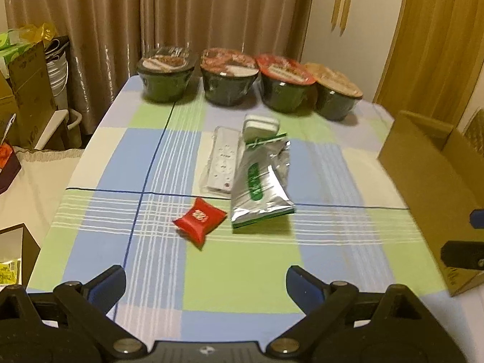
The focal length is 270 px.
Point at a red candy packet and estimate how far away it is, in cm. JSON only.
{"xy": [203, 218], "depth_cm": 33.7}
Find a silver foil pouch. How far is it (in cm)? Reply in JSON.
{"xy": [261, 179], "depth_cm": 34.8}
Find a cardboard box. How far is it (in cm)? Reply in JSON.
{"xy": [437, 191], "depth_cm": 31.9}
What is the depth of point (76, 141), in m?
1.504
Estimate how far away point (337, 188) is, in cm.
42.2
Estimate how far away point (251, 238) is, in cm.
34.3
